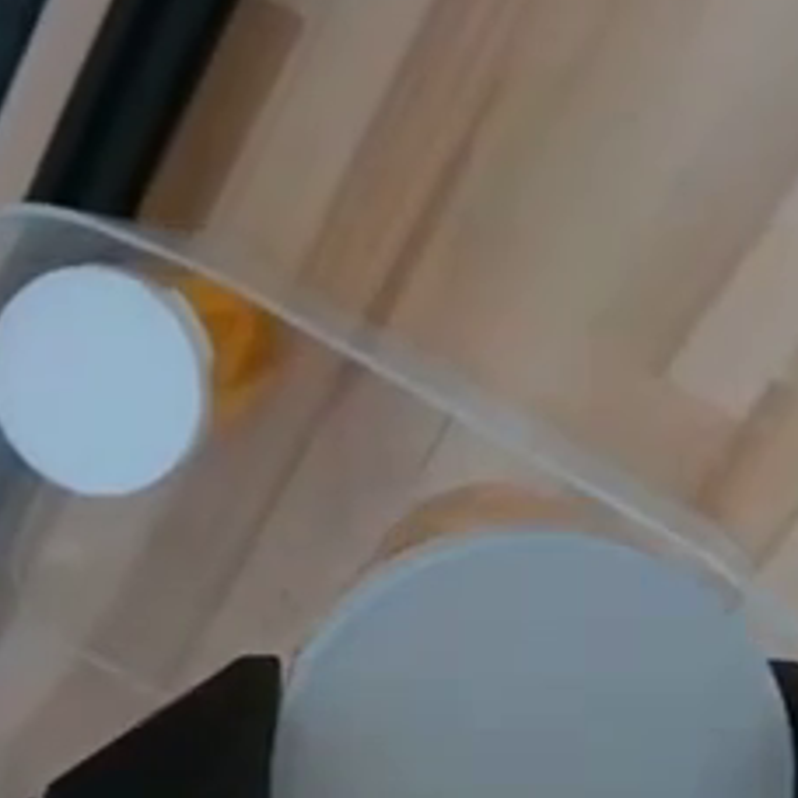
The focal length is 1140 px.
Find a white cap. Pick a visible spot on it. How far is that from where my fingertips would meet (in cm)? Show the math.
Where the fingertips would meet: pixel (530, 727), depth: about 11.0 cm
White cap: pixel (92, 358), depth: about 21.8 cm
Ahead = object depth - fingertip depth = 21.8 - 11.0 = 10.8 cm
Right of the fingertips: about -7.4 cm
Down from the fingertips: about -5.2 cm
Straight-line distance = sqrt(ahead^2 + right^2 + down^2) = sqrt(10.8^2 + (-7.4)^2 + (-5.2)^2) = 14.1 cm
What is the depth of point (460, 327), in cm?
27.5
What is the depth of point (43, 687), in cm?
32.1
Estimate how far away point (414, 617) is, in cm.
8.3
